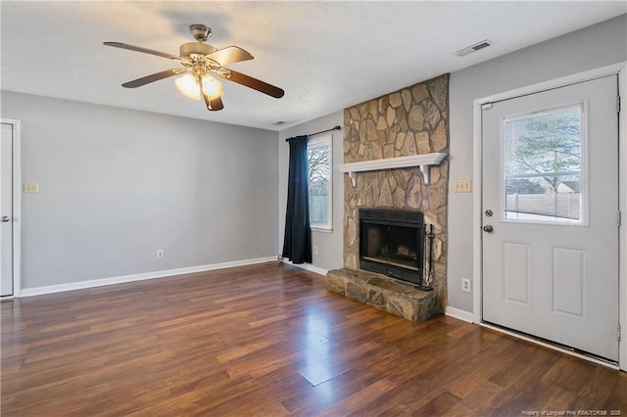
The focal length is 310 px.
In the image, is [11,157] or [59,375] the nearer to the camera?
[59,375]

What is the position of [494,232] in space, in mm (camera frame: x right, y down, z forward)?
(1674, 222, 2852)

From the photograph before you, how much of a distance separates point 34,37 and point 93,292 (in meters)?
2.94

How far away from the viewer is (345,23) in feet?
7.29

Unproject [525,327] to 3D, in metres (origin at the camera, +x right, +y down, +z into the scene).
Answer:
(1.82, 1.02, 2.65)

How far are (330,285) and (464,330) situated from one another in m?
1.67

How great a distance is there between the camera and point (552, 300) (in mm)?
2484

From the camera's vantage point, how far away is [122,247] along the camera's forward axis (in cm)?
440

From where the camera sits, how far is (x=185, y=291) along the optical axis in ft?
13.1

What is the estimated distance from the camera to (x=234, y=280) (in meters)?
4.51

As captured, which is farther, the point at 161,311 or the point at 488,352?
the point at 161,311

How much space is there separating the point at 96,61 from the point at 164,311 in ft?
8.33

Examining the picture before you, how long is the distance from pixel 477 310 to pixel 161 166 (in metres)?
4.56

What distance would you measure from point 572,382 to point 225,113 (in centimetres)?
476

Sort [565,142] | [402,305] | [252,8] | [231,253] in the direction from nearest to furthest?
[252,8] → [565,142] → [402,305] → [231,253]

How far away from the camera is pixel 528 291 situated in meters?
2.62

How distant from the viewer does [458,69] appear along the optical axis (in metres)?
3.06

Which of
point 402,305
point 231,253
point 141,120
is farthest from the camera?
point 231,253

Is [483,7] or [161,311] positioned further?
[161,311]

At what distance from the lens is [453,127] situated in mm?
3141

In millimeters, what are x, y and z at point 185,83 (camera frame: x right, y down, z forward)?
(-983, -960, 2367)

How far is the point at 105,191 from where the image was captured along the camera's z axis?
4.27 metres

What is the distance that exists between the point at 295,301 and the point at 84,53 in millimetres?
3171
